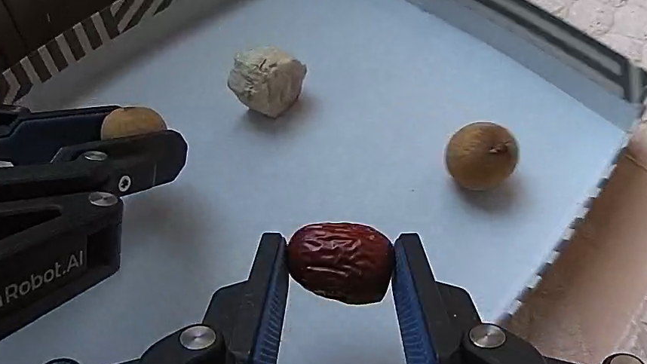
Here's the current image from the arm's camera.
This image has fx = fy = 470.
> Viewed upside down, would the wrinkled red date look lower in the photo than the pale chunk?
no
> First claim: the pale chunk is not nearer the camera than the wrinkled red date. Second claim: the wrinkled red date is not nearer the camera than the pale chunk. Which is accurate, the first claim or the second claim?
the first claim
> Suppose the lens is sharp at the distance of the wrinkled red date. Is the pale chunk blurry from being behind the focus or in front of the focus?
behind the focus
